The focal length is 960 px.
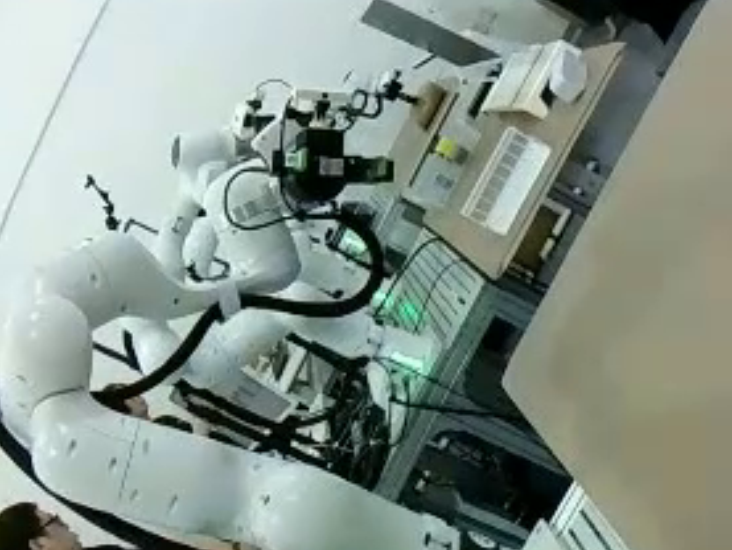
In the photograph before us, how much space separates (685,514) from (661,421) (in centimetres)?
12.4

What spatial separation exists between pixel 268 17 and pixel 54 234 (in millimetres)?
1270

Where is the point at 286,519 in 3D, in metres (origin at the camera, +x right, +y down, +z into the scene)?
(-0.088, 0.259, 1.001)

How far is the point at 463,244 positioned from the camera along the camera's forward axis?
2.230 m

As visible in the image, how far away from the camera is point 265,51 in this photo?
384.1 centimetres

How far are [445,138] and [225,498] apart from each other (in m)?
2.122

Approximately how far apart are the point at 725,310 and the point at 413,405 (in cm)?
122.9

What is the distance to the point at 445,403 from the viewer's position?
2.018 metres

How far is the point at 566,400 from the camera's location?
1018 mm

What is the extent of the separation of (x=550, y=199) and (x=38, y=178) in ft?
8.628

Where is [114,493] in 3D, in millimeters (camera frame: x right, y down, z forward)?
(-275, 229, 995)

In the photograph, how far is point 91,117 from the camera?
12.598 feet

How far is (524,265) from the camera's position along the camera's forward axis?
6.452 feet

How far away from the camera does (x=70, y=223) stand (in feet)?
12.991

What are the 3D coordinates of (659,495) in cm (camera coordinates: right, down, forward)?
(24.2, 18.3, 75.5)

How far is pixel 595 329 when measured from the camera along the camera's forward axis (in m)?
1.041

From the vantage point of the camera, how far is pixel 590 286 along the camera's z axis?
1108 millimetres
